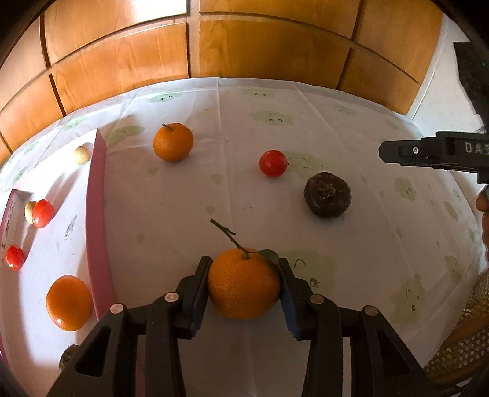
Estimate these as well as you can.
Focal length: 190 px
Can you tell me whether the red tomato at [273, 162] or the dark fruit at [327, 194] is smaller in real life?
red tomato
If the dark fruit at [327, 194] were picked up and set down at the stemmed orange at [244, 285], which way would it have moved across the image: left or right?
left
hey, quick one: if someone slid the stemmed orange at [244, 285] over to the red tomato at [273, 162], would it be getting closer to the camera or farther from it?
farther
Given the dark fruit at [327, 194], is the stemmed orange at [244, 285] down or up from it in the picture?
down
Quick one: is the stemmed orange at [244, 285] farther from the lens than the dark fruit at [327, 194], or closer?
closer
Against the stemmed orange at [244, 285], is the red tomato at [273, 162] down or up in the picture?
up
